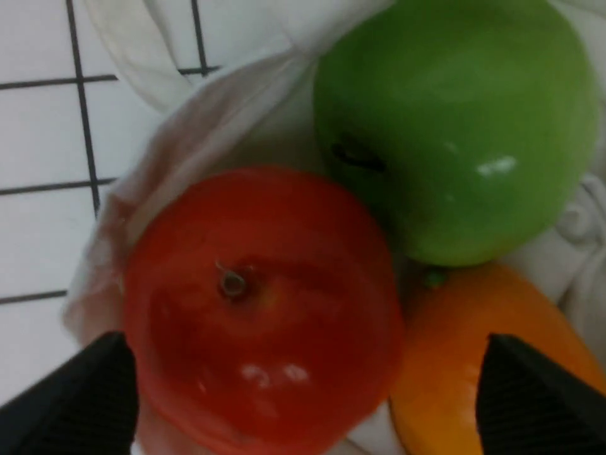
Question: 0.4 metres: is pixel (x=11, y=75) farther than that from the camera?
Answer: No.

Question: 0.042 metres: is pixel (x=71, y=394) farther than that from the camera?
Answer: Yes.

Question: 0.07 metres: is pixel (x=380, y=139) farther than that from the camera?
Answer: Yes.

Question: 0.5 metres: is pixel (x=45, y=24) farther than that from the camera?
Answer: No.

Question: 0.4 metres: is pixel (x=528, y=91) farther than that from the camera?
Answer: No.

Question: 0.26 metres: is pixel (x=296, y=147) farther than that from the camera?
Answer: No.

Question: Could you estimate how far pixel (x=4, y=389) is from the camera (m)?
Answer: Its depth is about 0.204 metres.

